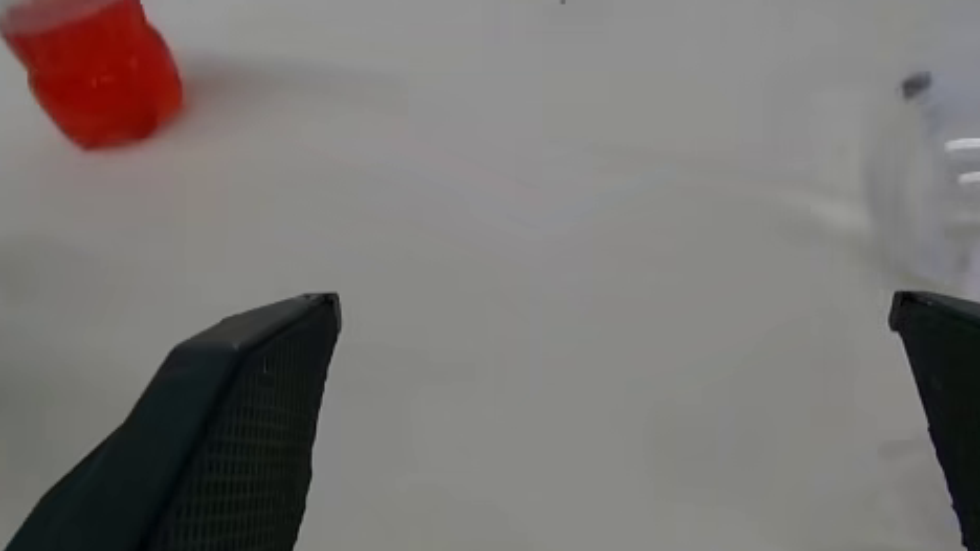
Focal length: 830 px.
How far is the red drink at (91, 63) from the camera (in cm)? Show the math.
Real size ≈ 5.9 cm
Edge pixels: (35, 94), (155, 30)
Size in pixels = √((155 − 35)² + (94 − 30)²) = 136 px
Distance from the camera = focal length × real size / size in pixels = 830 × 5.9 / 136 = 36.0 cm
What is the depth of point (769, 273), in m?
0.268
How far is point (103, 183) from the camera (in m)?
0.365
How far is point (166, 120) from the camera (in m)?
0.393
